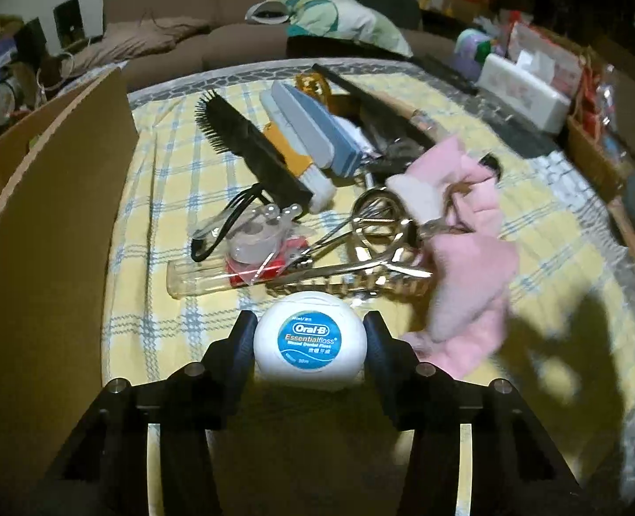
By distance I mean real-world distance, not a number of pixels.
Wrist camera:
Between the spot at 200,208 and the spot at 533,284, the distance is 0.240 m.
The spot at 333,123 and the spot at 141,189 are 0.157 m apart.
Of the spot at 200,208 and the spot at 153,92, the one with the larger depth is the spot at 153,92.
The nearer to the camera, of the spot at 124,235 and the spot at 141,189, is the spot at 124,235.
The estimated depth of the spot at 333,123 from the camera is 0.186 m.
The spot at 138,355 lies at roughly 0.107 m from the camera.
